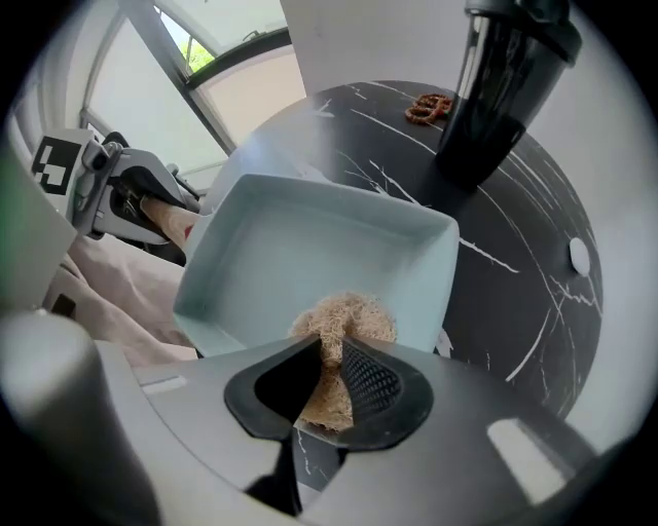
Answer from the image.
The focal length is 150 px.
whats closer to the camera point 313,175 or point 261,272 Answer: Out of point 313,175 and point 261,272, closest to the camera is point 261,272.
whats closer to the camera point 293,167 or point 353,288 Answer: Out of point 293,167 and point 353,288, closest to the camera is point 353,288.
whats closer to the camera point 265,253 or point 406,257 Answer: Out of point 265,253 and point 406,257, closest to the camera is point 406,257.
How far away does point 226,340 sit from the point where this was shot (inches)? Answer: In this image, the depth of point 226,340 is roughly 5 inches.
